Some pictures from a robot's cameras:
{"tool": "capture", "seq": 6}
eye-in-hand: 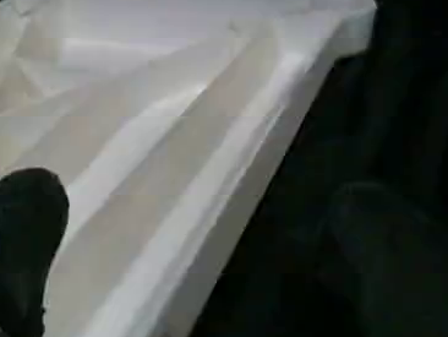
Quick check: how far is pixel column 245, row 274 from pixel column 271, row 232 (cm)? 3.0 centimetres.
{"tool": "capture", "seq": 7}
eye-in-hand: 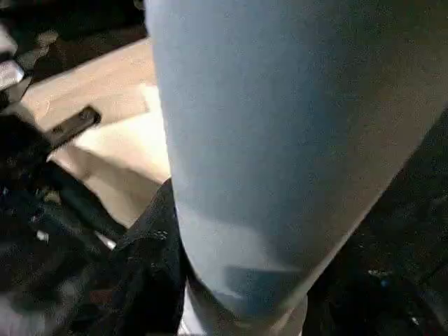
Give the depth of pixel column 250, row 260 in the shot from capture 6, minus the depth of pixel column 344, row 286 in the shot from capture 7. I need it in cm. 14.9 centimetres.
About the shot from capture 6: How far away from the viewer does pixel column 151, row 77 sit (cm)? 34.7 centimetres.
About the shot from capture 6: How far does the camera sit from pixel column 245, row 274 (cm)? 21.1 centimetres.
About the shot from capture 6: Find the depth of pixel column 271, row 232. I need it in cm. 23.2 centimetres.
